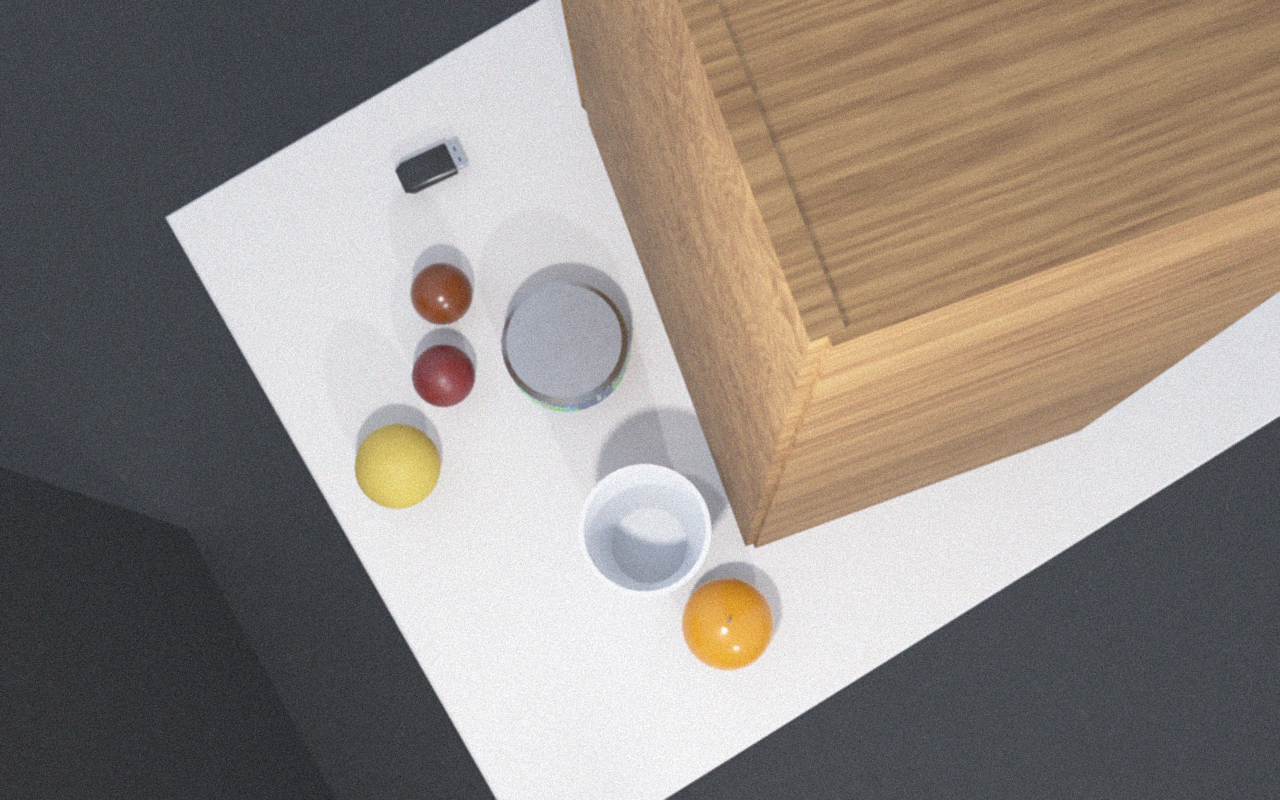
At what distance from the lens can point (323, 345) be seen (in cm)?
109.0

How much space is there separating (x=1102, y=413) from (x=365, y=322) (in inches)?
19.50

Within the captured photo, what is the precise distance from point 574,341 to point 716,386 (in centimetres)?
24.0

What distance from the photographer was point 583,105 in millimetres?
1104

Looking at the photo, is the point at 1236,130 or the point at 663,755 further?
the point at 663,755

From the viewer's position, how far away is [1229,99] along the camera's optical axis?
1.506 feet

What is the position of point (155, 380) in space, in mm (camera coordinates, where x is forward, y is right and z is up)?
(1937, -596, 24)

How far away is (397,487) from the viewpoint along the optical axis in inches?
40.09

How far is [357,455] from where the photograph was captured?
103.1cm

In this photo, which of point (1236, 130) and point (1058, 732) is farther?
point (1058, 732)

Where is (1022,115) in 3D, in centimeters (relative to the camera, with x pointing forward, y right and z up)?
(46.0, 11.2, 8.3)

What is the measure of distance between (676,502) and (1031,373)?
0.38m

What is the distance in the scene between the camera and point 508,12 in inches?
79.16

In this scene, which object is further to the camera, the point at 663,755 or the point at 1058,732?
the point at 1058,732

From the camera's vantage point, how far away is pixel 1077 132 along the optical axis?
1.506 feet

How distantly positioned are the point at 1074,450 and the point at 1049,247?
63.4 centimetres

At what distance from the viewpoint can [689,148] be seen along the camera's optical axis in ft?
1.88
